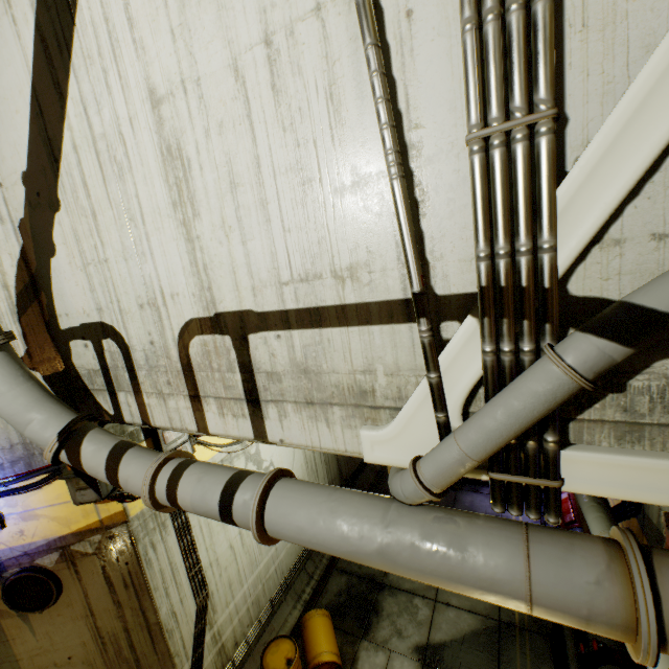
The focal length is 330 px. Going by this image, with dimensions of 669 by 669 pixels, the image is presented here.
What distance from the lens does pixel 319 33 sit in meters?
2.24

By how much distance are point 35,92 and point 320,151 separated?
3653mm

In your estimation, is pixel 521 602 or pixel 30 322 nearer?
pixel 521 602

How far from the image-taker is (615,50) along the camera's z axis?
166 cm

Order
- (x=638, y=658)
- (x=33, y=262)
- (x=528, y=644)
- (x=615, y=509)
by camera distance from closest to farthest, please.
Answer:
1. (x=638, y=658)
2. (x=33, y=262)
3. (x=528, y=644)
4. (x=615, y=509)

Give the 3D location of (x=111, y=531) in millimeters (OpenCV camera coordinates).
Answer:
(-3654, 3226, 5477)

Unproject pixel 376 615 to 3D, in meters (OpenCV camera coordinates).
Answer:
(1.09, 7.24, 8.62)

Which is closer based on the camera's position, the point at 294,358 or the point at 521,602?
the point at 521,602

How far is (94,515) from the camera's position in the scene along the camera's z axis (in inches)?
212

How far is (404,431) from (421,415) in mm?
209

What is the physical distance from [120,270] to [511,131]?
12.9ft

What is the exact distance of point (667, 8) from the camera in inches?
61.0

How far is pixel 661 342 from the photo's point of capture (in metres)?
1.86

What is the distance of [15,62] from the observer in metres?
3.68

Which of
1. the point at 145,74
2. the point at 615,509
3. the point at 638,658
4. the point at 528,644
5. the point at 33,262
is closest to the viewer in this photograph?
the point at 638,658

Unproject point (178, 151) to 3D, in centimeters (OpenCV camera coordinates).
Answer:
(-140, -165, 300)

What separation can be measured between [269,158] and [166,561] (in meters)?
6.94

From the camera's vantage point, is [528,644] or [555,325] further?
[528,644]

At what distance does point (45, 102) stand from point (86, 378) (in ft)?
11.0

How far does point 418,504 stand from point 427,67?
9.63 ft

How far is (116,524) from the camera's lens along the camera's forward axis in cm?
546

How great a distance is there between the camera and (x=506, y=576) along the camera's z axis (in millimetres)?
2012

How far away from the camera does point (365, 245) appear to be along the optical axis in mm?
2463
